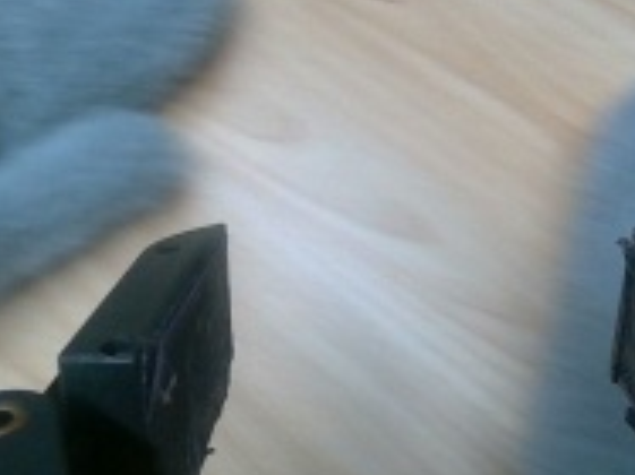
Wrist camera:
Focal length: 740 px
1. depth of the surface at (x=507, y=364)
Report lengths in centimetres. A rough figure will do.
18 centimetres
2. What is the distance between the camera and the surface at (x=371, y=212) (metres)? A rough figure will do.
0.20 metres
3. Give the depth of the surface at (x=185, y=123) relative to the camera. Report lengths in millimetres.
220 millimetres
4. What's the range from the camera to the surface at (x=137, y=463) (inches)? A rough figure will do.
3 inches
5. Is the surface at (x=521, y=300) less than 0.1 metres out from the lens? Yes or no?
no
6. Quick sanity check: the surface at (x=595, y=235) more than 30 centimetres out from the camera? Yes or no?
no
